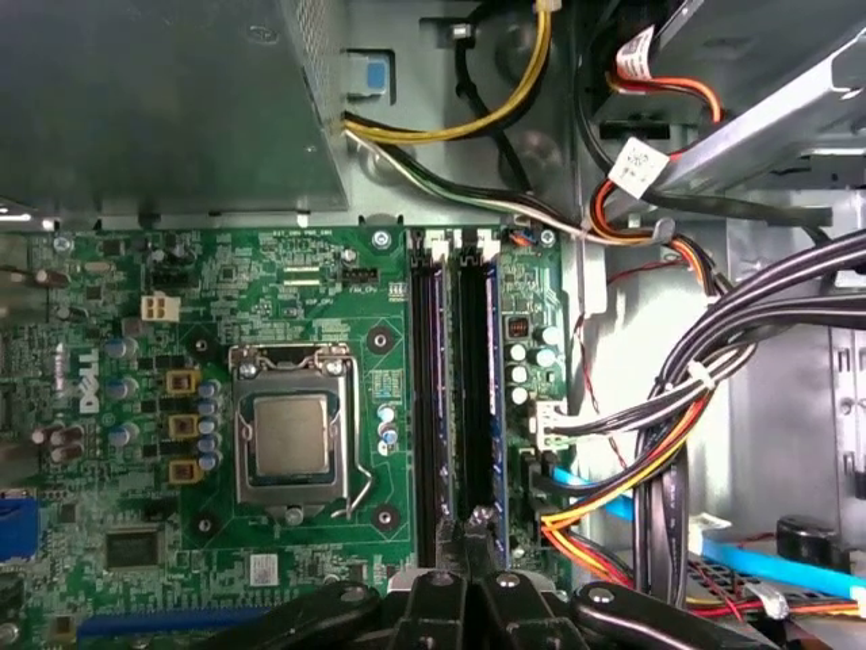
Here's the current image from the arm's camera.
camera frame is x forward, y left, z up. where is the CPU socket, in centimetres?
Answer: (22.3, 5.6, -2.5)
